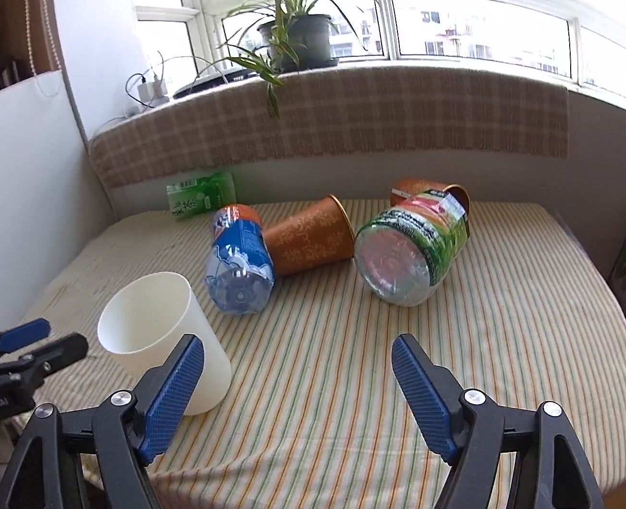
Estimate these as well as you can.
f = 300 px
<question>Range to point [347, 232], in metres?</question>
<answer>~0.285 metres</answer>
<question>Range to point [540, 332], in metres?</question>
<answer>~0.202 metres</answer>
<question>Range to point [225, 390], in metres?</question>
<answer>~0.207 metres</answer>
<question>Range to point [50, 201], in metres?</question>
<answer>~0.412 metres</answer>
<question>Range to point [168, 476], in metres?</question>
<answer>~0.147 metres</answer>
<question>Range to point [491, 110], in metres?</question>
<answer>~0.347 metres</answer>
